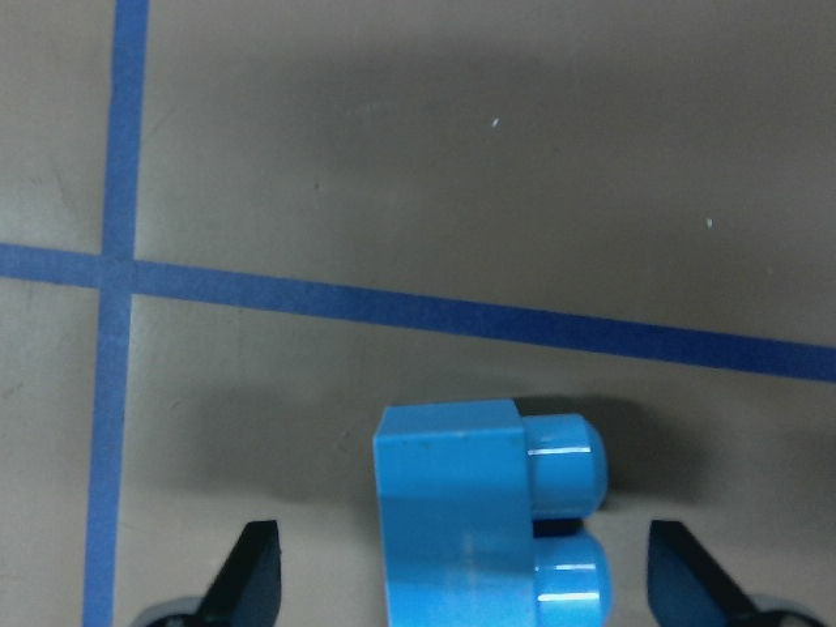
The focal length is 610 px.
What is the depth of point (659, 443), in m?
0.176
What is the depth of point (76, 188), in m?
0.177
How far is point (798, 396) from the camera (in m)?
0.172
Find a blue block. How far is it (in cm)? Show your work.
Location: (468, 470)
Endpoints: (380, 518), (590, 512)
Span in the image = sqrt((590 - 380)**2 + (518 - 512)**2) = 210 px
Actual span ~ 5.4 cm
Depth = focal length * actual span / span in the image = 610 * 5.4 / 210 = 15.7 cm
